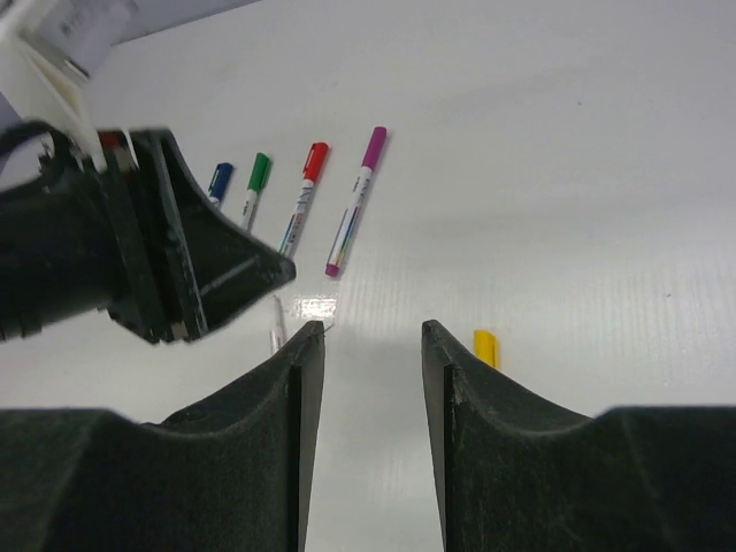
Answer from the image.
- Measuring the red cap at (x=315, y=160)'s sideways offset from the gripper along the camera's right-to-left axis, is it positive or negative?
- positive
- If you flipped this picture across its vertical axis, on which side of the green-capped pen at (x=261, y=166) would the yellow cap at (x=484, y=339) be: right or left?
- left
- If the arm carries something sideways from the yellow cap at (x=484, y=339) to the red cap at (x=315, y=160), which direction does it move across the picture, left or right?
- left
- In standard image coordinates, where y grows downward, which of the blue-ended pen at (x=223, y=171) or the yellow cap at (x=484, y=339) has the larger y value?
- the yellow cap
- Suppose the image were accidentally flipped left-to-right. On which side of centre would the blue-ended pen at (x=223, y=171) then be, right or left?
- right
